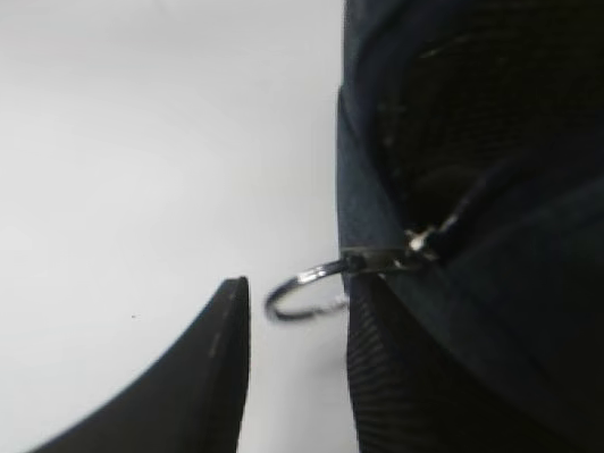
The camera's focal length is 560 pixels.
Distance (the spot at column 3, row 376, the spot at column 192, row 357) (centimeters) = 12.6
far object the spot at column 309, row 153 vs the spot at column 148, row 10 = spot at column 148, row 10
the spot at column 103, row 385 distance to camera (centimeters) = 18.1
the spot at column 266, row 181 depth from viewpoint (centimeters) = 23.5
the spot at column 273, row 396 depth from viewpoint (centimeters) = 18.0
distant one of the spot at column 192, row 357, the spot at column 3, row 376 = spot at column 3, row 376
3D dist the spot at column 273, row 396 to the spot at column 103, row 385 (centimeters) = 5.4
